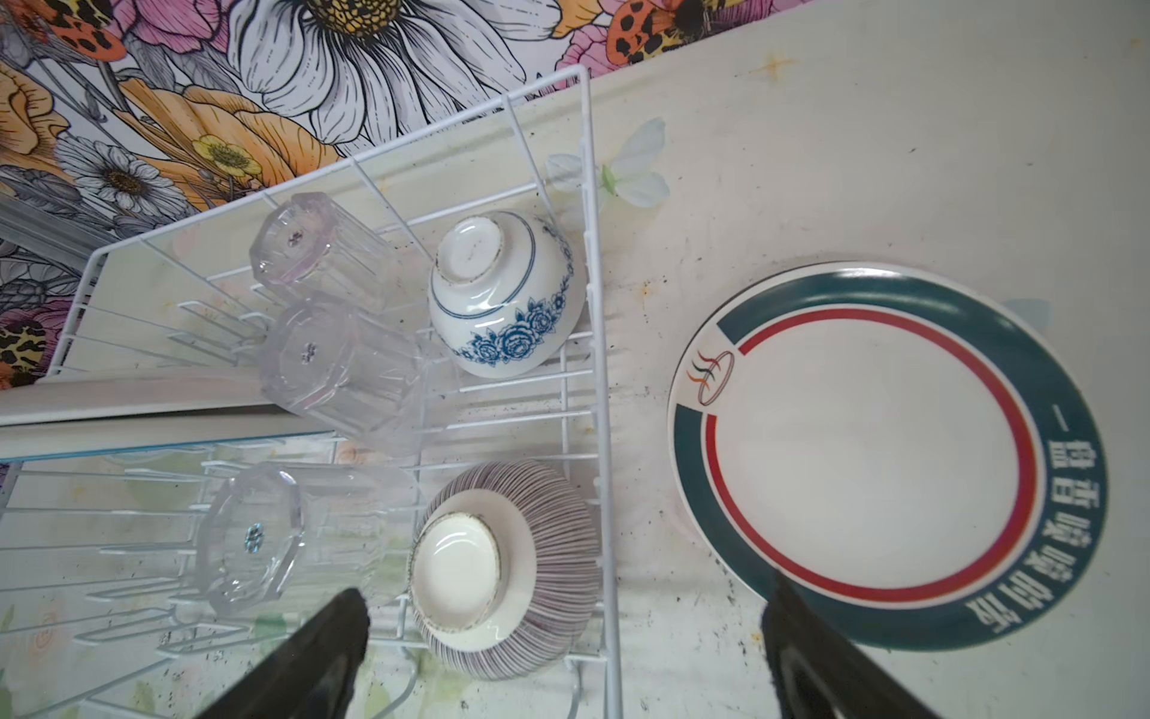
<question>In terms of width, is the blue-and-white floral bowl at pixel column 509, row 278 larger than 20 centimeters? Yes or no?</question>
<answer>No</answer>
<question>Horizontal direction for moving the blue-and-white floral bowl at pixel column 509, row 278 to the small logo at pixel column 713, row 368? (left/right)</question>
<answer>right</answer>
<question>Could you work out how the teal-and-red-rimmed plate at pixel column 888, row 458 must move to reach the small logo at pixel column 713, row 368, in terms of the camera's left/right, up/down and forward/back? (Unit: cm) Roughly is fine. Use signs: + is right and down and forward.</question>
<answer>-8, -5, 3</answer>
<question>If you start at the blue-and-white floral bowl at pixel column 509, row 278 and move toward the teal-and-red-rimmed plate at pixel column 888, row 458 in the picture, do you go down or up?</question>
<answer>down</answer>
